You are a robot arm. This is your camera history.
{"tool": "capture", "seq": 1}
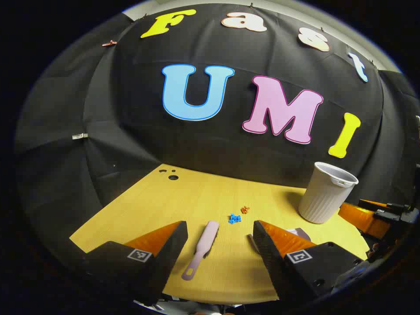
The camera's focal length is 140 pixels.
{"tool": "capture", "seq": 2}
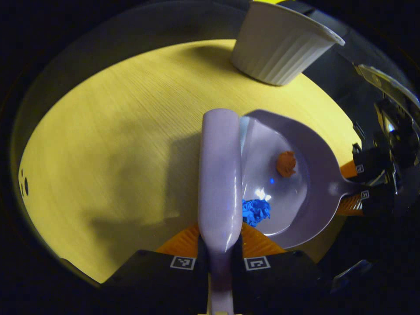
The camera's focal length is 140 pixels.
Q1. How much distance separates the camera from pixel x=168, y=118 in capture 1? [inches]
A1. 28.1

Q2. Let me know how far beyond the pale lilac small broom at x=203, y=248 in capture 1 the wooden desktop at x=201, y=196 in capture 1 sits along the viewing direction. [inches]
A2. 12.3

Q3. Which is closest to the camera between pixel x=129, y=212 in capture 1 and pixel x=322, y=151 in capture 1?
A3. pixel x=129, y=212 in capture 1

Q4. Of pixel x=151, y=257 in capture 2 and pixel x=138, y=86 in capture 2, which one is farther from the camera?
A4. pixel x=138, y=86 in capture 2

